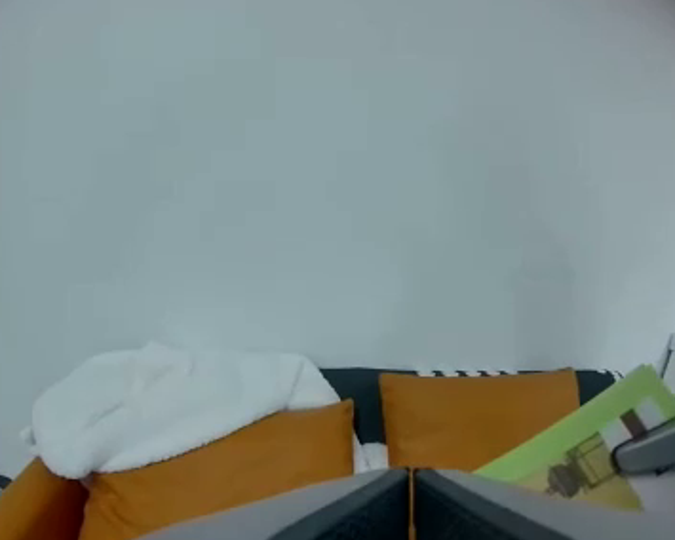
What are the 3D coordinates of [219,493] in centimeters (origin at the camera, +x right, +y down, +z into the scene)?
(-19.4, 31.8, 34.6)

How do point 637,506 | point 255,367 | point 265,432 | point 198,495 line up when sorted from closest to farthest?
point 637,506 < point 198,495 < point 265,432 < point 255,367

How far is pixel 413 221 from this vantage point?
629 millimetres

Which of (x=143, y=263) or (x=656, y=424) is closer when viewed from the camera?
(x=656, y=424)

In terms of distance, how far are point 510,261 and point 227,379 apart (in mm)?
695

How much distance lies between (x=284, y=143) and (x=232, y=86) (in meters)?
0.177

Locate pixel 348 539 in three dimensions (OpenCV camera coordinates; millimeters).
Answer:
(-1, 69, 55)

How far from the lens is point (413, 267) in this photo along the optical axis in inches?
24.96

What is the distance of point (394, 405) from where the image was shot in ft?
1.695

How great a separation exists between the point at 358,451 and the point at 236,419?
0.829 feet

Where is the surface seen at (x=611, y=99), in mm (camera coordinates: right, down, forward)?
(828, -618, 635)

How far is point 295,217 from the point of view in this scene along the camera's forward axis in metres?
0.615

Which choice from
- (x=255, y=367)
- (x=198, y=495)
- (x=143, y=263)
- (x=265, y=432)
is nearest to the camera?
(x=198, y=495)

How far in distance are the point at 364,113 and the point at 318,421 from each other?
2.075 ft

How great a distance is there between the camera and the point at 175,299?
0.609 m

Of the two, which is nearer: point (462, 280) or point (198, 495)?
point (198, 495)

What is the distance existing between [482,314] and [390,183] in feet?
1.264

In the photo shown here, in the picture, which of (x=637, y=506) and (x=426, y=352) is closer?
(x=637, y=506)

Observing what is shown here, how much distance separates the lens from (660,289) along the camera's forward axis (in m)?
0.687

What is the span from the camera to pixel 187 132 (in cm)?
59.2

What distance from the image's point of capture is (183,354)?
546 mm

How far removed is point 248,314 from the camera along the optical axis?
61.9cm

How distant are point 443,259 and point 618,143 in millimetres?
757
